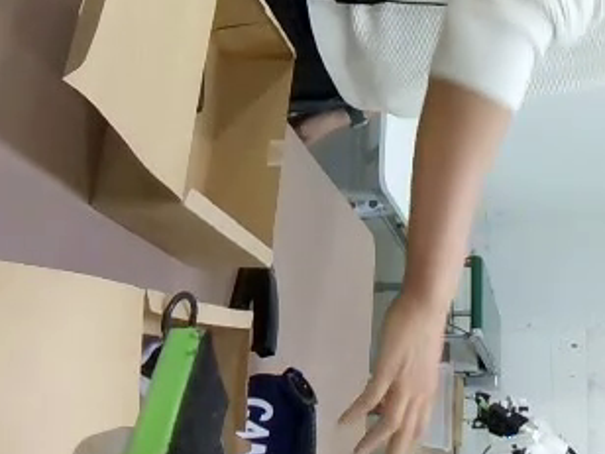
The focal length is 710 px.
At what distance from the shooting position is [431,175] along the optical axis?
0.726 metres

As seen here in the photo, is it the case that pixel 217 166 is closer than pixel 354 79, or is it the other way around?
pixel 217 166

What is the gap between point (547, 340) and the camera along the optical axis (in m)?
3.659

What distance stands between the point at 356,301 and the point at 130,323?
82.6 cm

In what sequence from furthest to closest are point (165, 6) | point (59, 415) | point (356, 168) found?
1. point (356, 168)
2. point (165, 6)
3. point (59, 415)

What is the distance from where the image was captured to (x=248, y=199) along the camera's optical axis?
0.694 metres

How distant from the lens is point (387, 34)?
0.884 metres

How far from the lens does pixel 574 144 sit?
10.919 ft

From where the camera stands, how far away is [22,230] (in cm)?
47.8

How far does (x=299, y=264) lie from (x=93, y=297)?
1.933 feet

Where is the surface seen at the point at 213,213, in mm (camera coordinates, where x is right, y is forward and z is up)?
(-71, 566, 10)

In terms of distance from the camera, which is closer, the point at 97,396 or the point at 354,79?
the point at 97,396

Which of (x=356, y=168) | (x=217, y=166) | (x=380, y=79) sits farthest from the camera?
(x=356, y=168)

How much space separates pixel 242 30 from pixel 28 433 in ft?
1.524

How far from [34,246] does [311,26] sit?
0.563 meters

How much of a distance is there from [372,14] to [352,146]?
0.869m

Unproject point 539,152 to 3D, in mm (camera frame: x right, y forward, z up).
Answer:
(1190, 3440, 366)

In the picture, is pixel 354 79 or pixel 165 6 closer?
pixel 165 6

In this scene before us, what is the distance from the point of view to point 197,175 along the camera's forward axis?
695 millimetres

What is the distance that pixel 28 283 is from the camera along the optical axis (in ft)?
1.229

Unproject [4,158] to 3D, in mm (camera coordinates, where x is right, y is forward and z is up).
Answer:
(-206, 461, 43)

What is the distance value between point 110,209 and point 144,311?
113 mm

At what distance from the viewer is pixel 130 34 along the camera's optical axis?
383mm
